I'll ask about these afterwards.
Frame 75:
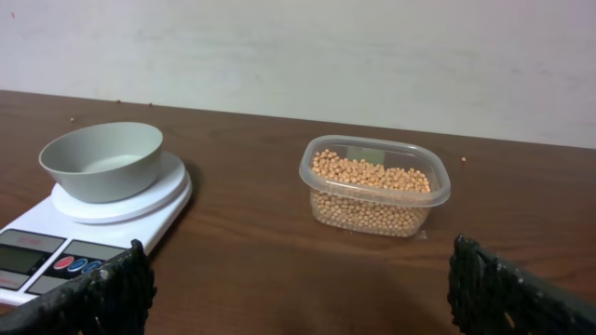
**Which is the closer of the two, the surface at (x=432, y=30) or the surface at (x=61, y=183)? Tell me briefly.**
The surface at (x=61, y=183), I think.

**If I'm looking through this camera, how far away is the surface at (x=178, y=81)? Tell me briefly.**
Roughly 627 mm from the viewpoint.

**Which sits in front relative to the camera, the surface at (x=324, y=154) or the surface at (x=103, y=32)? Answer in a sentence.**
The nearer one is the surface at (x=324, y=154).

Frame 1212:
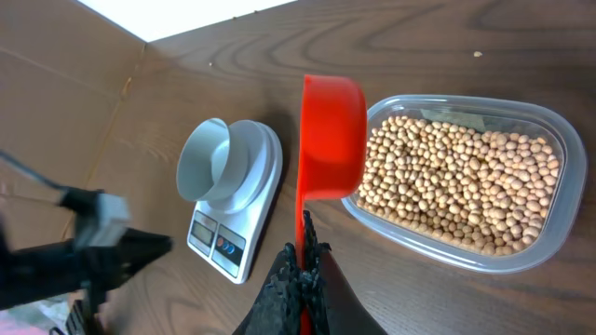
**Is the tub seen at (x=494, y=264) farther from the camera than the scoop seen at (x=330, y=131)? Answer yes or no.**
Yes.

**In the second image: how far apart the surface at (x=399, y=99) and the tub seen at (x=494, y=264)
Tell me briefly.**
roughly 143 mm

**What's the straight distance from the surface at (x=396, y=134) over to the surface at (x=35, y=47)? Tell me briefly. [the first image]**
Looks like 776 mm.

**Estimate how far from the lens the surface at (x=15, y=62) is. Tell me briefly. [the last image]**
821 mm from the camera.

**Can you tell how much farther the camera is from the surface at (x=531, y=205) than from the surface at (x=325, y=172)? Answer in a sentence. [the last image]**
The gap is 97 mm.

